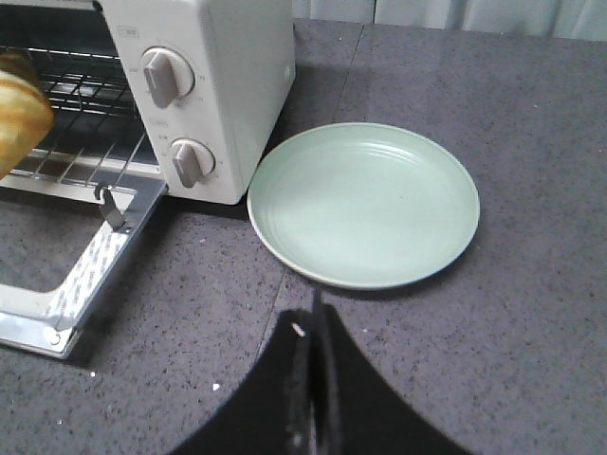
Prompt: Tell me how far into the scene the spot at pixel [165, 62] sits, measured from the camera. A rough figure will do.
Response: 12 in

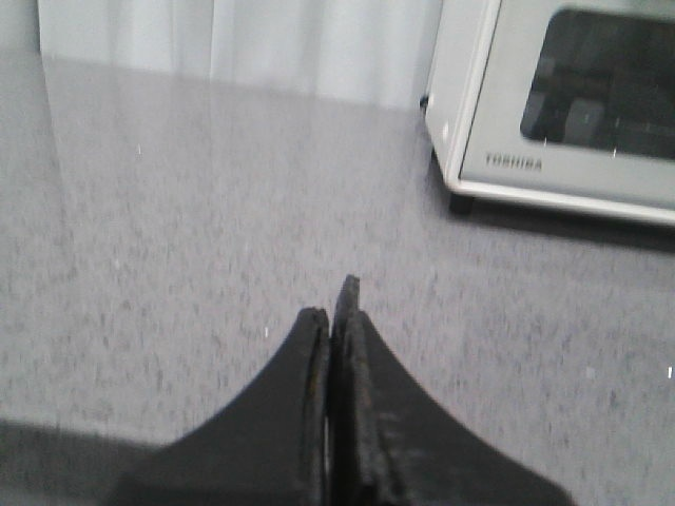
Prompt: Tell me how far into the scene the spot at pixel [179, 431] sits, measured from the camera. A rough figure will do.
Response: 8 in

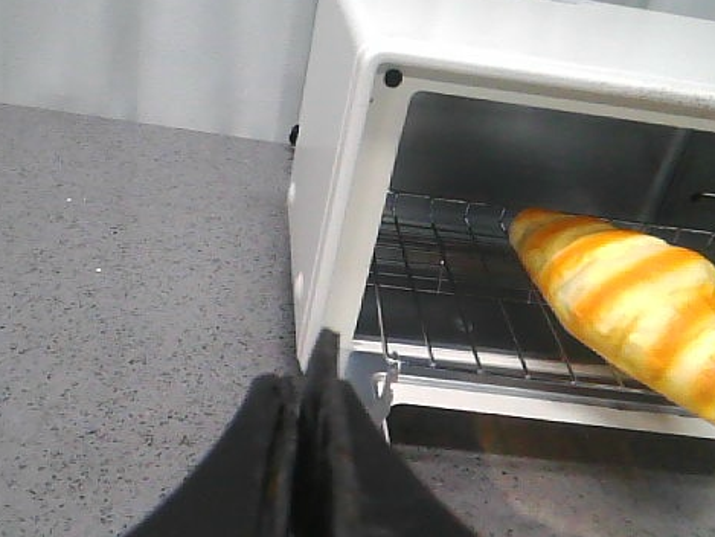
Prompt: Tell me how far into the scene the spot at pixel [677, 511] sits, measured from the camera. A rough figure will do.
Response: 16 in

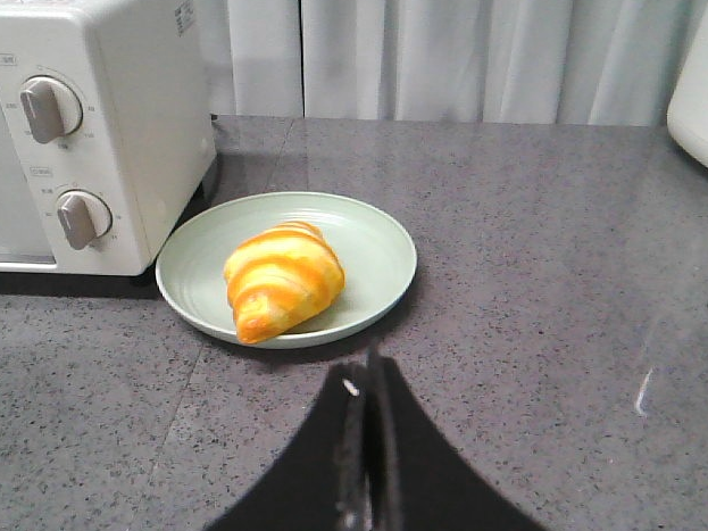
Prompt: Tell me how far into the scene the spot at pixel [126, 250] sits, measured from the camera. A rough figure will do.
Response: 15 in

